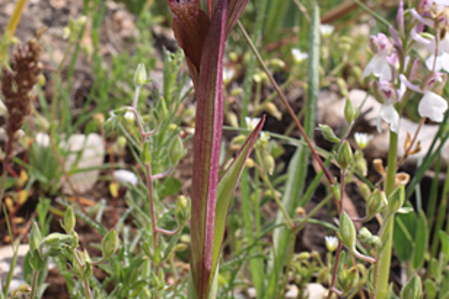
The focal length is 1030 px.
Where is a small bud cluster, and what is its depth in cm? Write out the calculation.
Pixel: (19, 88)
Edges: (8, 156), (32, 38)
Size in the image = √((32 − 8)² + (156 − 38)²) = 120 px
True size ≈ 2.8 cm
Depth = focal length × true size ÷ size in the image = 1030 × 2.8 ÷ 120 = 24.0 cm
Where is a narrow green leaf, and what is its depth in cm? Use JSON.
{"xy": [293, 175], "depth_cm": 28.8}
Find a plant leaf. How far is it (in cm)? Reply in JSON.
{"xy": [209, 150], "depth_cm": 20.8}
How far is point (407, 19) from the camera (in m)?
0.232
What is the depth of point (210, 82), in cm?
20.4
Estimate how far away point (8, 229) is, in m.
0.311
